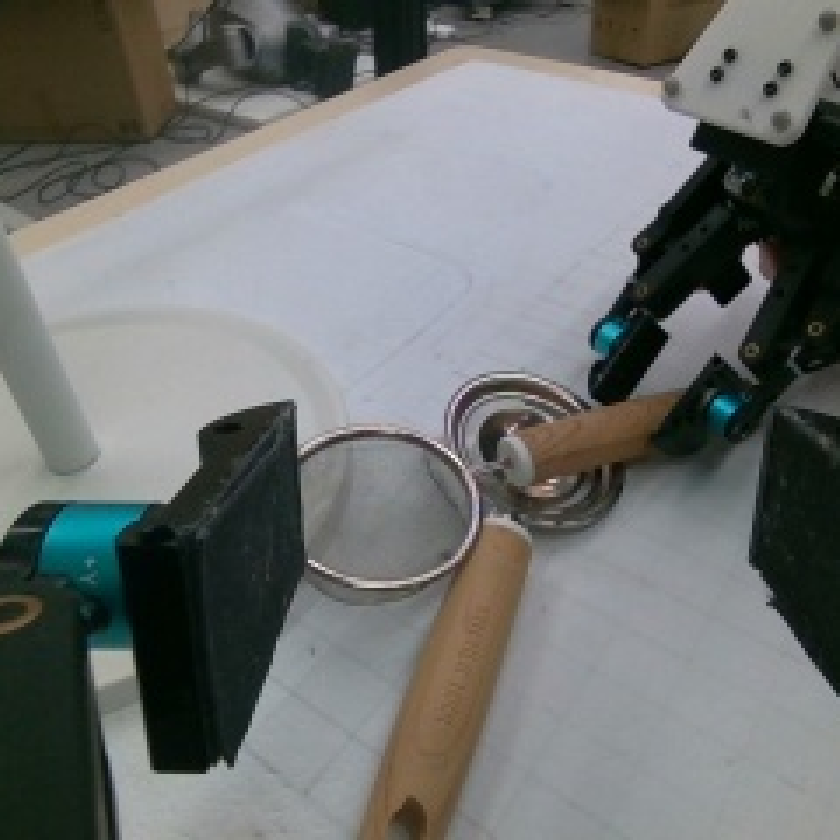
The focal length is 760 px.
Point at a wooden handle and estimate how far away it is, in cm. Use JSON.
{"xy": [442, 715], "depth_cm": 20.1}
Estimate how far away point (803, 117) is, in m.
0.22
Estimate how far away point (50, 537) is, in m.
0.08
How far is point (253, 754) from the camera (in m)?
0.21
